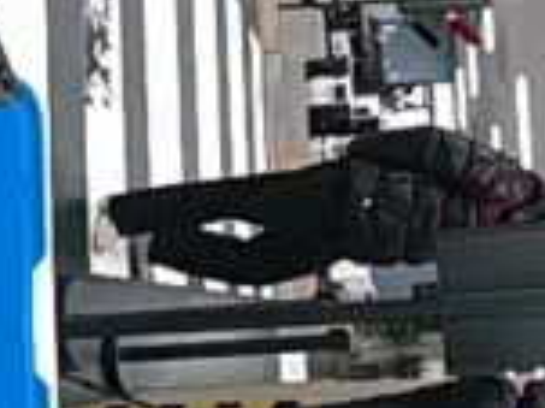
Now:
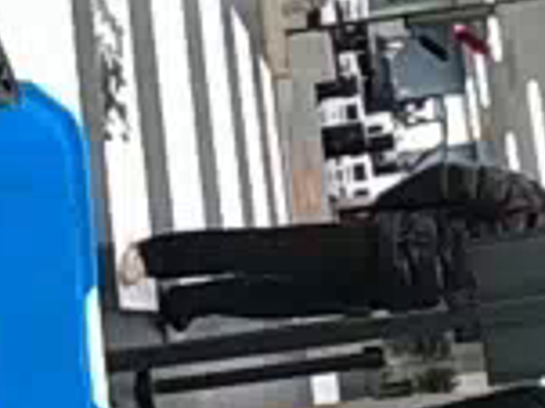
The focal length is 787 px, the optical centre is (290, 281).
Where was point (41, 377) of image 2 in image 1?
out of view
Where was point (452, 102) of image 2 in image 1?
[441, 90]
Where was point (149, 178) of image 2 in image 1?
[128, 143]
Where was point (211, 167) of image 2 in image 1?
[192, 137]
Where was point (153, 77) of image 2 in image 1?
[139, 46]
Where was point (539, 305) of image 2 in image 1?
[501, 301]
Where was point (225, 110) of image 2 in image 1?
[212, 81]
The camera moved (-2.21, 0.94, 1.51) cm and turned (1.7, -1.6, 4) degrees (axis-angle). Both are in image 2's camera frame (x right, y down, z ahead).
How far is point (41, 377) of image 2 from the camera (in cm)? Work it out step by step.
In image 1: out of view, so can't triangulate
Depth by eye ≈ 51.4 cm
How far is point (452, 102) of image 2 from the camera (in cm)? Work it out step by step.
In image 1: (441, 90)
Lens distortion: small
Corrected for the turn = (441, 90) rotated by (-1.7, 1.6, -4) degrees = (450, 103)
Disparity in x = 450 - 452 = -2 px, too small to triangulate
Depth by eye ≈ 690.1 cm
